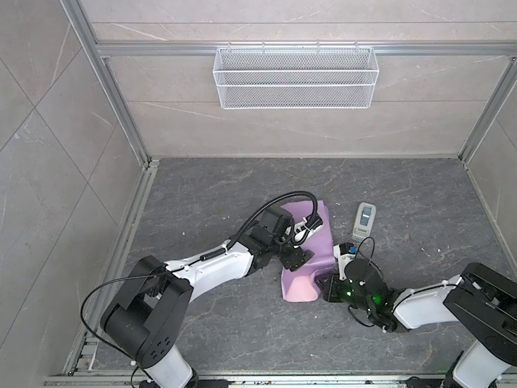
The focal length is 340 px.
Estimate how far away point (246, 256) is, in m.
0.626
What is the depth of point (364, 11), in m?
0.869
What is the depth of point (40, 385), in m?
0.762
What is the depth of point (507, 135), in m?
1.057
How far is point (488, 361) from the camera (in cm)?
54.6
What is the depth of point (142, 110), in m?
1.115
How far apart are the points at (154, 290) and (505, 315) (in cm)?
51.7
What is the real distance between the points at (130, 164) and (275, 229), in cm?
73.5
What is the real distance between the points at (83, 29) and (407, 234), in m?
1.063
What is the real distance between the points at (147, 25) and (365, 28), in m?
0.586
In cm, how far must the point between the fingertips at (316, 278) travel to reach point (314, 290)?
3.2
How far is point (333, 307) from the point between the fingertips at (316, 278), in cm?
8.5
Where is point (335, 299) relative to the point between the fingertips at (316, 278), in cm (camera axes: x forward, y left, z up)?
-9.6, -3.8, -2.5
